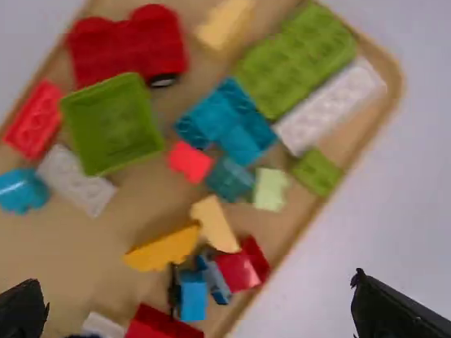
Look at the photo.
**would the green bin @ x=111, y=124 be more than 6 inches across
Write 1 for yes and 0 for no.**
0

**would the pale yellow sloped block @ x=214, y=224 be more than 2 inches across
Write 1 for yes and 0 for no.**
0

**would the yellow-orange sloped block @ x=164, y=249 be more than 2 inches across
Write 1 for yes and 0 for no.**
0

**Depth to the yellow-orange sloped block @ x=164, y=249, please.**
~24.9 centimetres

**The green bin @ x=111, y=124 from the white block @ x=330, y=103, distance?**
~17.7 centimetres

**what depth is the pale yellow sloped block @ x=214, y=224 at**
~24.7 centimetres

